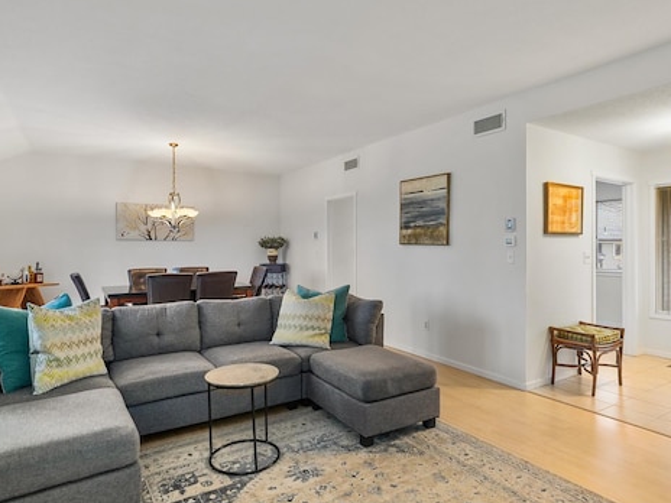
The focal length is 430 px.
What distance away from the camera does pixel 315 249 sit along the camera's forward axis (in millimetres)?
6894

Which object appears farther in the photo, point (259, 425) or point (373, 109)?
point (373, 109)

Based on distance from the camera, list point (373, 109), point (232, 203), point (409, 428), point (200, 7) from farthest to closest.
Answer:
point (232, 203) → point (373, 109) → point (409, 428) → point (200, 7)

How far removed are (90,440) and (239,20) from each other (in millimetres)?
2296

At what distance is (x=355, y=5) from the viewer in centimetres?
233

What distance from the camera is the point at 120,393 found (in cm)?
262

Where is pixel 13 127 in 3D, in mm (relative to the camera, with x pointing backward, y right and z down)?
(-4684, -3423, -1320)

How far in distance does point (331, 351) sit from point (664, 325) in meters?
4.04

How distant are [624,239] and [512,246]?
2050 millimetres

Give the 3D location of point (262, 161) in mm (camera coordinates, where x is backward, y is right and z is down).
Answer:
(-6588, -1104, -1377)

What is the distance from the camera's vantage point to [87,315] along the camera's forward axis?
283 centimetres

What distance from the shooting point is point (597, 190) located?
5580 mm

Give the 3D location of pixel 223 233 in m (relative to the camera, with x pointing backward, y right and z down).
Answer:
(-7.36, -1.89, -0.31)

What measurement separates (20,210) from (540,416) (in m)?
6.66

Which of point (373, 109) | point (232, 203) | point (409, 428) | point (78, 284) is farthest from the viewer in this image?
point (232, 203)

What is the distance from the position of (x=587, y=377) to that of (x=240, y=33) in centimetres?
421

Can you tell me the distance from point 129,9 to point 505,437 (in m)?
3.45

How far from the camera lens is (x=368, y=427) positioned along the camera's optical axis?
269cm

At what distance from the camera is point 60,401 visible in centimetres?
229

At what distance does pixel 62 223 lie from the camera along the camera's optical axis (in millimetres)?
6211

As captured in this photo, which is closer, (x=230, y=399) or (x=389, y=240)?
(x=230, y=399)

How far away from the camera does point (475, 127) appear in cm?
413
